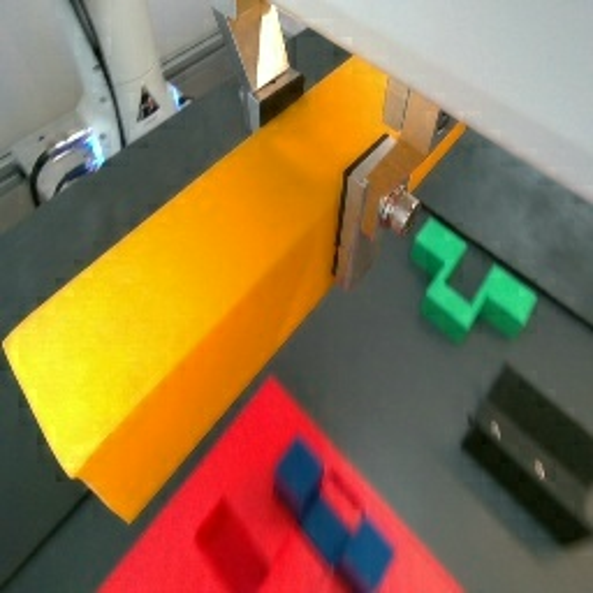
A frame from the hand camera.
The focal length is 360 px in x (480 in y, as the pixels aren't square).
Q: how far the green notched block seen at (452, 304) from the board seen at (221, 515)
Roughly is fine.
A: approx. 34cm
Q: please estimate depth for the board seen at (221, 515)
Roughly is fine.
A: approx. 35cm
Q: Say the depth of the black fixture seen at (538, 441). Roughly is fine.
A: approx. 41cm
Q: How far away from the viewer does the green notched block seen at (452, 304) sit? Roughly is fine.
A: approx. 47cm
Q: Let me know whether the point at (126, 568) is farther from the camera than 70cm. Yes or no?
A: no
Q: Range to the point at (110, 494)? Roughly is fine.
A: approx. 10cm
